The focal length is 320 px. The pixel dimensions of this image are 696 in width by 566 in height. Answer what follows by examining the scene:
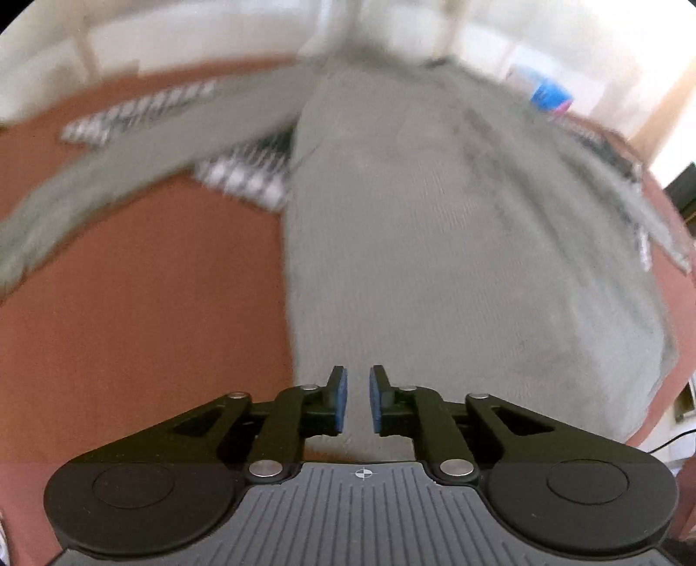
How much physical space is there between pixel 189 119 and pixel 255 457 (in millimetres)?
347

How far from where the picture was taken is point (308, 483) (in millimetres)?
55

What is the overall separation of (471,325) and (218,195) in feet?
0.745

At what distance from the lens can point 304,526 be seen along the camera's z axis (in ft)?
0.143

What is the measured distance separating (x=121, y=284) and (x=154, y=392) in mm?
86

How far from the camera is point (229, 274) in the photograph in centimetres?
21.4

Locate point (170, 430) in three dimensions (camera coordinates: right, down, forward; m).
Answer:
(-0.048, 0.034, 0.067)

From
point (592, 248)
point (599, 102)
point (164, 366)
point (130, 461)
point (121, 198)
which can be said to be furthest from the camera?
point (599, 102)

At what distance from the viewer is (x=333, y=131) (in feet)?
0.978

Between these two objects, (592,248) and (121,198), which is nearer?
(121,198)

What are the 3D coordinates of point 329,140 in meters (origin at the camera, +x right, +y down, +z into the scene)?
(-0.030, -0.150, 0.290)

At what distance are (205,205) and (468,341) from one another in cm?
23.2

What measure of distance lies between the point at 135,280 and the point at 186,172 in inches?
4.46

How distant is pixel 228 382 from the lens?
0.182m

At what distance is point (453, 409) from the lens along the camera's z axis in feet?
0.286

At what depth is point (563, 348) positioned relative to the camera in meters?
0.245

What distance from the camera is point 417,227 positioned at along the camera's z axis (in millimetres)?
266

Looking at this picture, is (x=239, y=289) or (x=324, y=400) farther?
(x=239, y=289)

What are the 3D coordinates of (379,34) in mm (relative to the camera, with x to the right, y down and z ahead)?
(32, -416, 393)

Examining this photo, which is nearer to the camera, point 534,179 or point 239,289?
point 239,289

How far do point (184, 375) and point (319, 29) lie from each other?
1.567ft

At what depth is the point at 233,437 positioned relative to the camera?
0.234 feet

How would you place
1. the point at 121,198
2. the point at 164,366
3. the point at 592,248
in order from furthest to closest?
the point at 592,248
the point at 121,198
the point at 164,366
